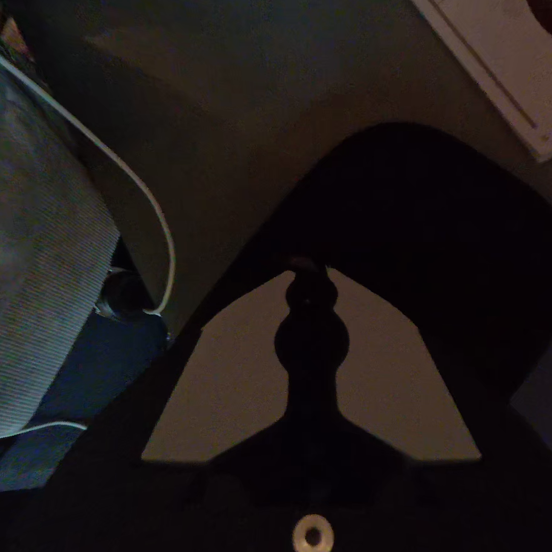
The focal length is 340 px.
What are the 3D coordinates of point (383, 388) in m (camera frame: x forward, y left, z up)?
(0.073, -0.025, -0.026)

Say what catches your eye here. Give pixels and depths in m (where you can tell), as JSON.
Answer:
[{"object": "round black tray", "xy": [438, 245], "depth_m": 0.138}, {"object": "white cable", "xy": [159, 212]}]

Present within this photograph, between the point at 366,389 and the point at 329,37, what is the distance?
18.7 cm

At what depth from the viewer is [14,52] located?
20.1cm

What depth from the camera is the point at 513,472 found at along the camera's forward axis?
0.054 m

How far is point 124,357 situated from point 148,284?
85mm

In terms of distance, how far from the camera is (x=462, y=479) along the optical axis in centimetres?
5.4

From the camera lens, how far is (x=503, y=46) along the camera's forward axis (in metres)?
0.164

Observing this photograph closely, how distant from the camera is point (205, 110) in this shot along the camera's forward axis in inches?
7.66

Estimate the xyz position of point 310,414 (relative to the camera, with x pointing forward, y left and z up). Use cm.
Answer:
(13.3, -1.5, -5.7)

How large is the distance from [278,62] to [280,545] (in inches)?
8.15

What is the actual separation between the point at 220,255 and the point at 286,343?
0.090 metres

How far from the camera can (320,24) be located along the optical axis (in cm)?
18.9

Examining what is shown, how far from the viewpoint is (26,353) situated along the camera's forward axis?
0.181 meters

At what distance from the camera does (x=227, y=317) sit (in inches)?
3.99
